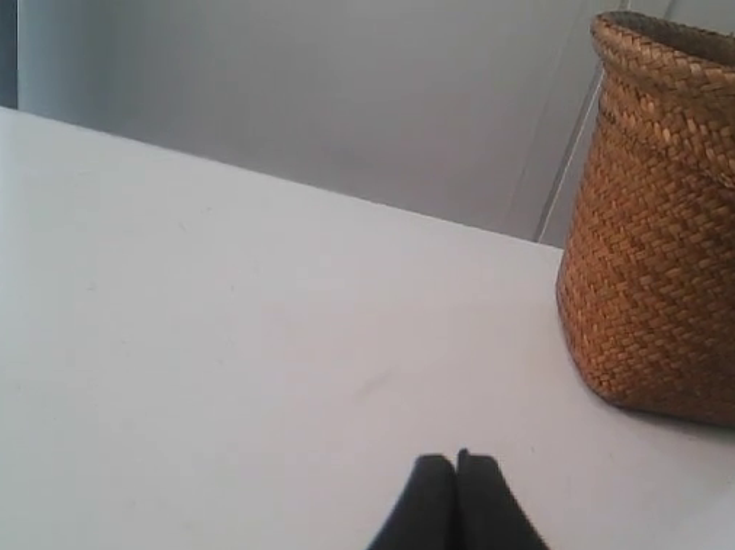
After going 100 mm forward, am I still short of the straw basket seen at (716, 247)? yep
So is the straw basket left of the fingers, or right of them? right
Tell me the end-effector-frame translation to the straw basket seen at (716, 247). 157 mm to the right, 38 mm down and 305 mm forward
